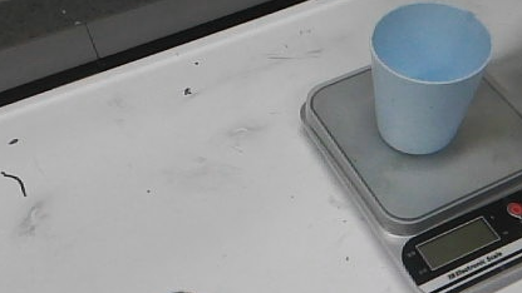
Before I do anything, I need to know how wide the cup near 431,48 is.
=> Looks like 0.066 m.
